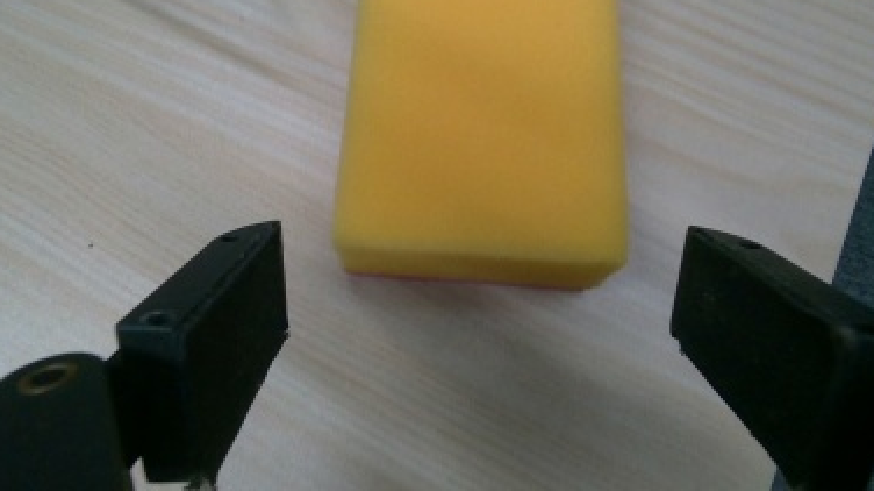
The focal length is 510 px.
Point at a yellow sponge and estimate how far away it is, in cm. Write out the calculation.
Location: (480, 198)
Edges: (349, 110), (619, 110)
Span in the image = 619 - 349 = 270 px
Actual span ≈ 6.6 cm
Distance = focal length * actual span / span in the image = 510 * 6.6 / 270 = 12.5 cm
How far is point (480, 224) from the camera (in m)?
0.12
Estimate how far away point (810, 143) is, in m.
0.16
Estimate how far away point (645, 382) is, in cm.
13.5
